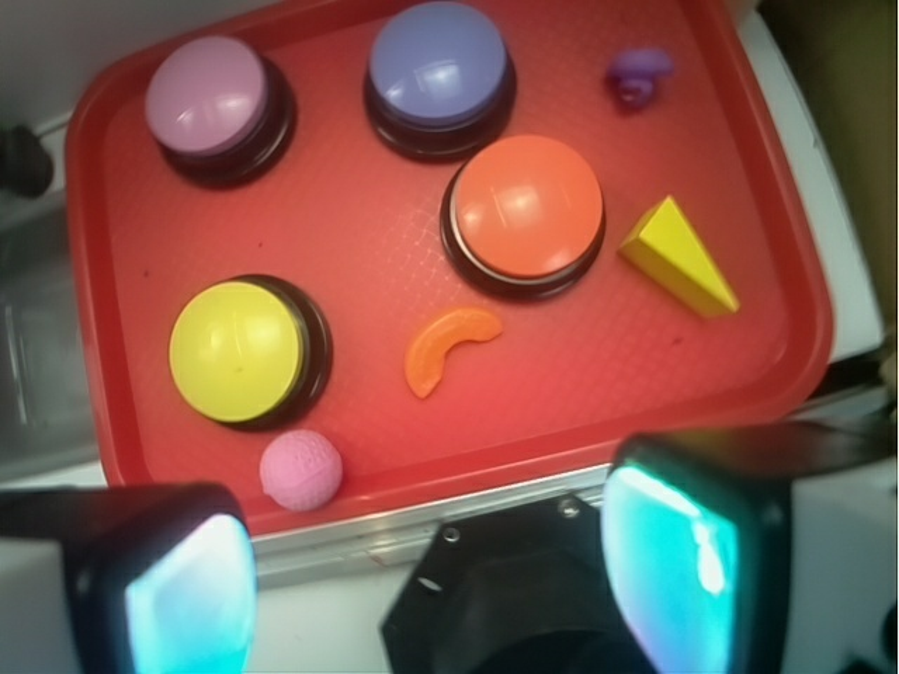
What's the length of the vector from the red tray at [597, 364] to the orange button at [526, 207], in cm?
9.2 cm

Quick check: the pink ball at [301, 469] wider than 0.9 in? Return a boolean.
True

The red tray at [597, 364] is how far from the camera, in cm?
24.9 cm

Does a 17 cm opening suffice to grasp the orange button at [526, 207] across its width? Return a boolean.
True

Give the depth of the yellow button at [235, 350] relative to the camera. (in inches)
8.9 in

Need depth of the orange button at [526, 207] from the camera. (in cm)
22.9 cm

